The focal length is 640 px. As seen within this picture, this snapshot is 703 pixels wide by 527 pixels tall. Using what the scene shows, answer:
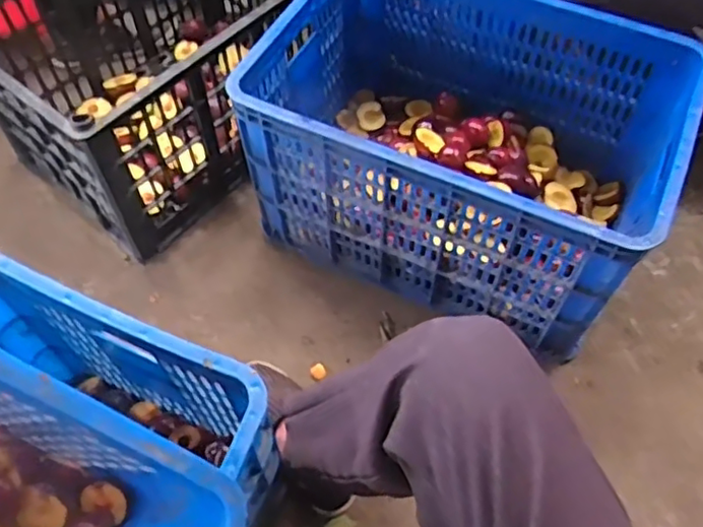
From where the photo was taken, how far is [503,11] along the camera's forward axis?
924 mm

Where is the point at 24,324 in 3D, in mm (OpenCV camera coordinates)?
(-381, 71, 756)

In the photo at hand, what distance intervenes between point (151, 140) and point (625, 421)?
0.763 meters

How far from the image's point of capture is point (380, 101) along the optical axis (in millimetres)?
1133

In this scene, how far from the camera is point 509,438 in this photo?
418 mm

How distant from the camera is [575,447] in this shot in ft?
1.427

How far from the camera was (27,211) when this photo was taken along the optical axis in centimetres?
103.9

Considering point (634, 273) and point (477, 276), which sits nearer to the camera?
point (477, 276)

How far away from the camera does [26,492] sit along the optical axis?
1.873ft

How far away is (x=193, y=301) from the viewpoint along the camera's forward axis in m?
0.992

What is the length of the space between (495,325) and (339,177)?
410 mm

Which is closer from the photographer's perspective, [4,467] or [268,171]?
[4,467]

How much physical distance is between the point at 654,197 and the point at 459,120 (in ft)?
1.285

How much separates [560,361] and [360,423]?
439 millimetres

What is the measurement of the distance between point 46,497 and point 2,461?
4.9cm

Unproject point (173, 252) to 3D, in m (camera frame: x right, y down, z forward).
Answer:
(-0.289, -0.018, 1.047)

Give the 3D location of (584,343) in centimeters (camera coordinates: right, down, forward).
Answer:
(33.7, 11.6, 91.4)

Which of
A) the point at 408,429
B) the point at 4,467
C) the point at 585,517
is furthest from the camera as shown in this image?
the point at 4,467

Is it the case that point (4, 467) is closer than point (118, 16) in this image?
Yes

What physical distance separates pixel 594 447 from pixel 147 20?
40.54 inches

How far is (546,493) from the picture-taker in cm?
41.3

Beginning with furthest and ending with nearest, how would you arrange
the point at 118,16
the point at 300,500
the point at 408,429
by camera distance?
the point at 118,16 > the point at 300,500 > the point at 408,429

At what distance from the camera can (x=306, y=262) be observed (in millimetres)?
1031
